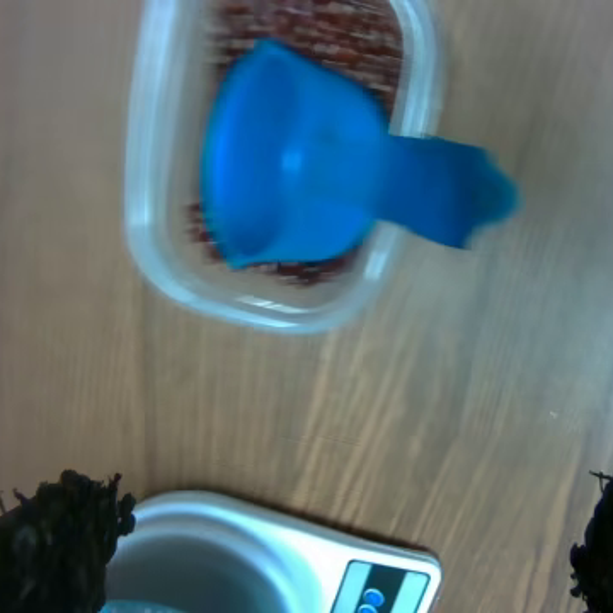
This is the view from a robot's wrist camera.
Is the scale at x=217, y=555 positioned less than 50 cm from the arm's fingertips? yes
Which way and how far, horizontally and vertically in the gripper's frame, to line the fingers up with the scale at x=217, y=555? left: 8.3 cm, down: 19.6 cm
